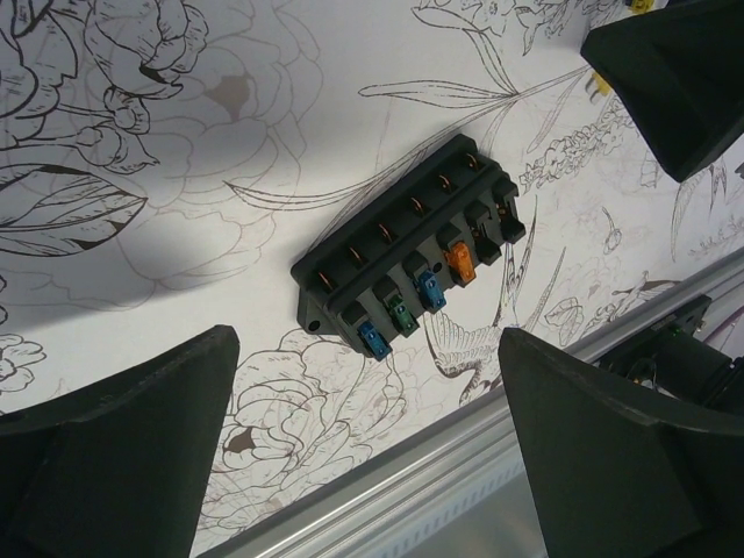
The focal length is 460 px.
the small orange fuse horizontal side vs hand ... right
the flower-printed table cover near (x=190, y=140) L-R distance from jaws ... left 4.8 centimetres
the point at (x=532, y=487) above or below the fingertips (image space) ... below
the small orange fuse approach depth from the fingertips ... 3.8 centimetres
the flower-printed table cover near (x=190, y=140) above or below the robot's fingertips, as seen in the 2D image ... above
